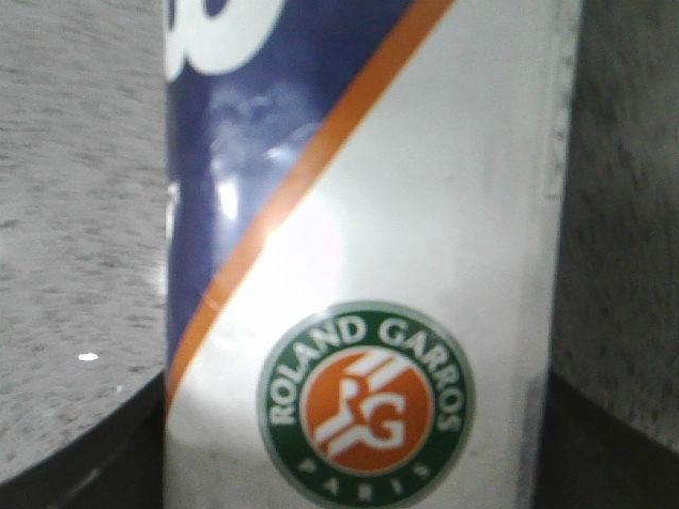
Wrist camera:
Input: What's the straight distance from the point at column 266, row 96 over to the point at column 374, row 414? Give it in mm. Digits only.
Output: 49
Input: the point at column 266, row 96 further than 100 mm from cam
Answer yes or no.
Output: No
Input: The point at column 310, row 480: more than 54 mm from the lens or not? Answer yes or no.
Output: Yes
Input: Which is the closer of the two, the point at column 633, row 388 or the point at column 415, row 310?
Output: point at column 415, row 310
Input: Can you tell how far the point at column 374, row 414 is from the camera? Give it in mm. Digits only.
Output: 79
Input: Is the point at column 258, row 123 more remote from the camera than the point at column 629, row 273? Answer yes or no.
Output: No
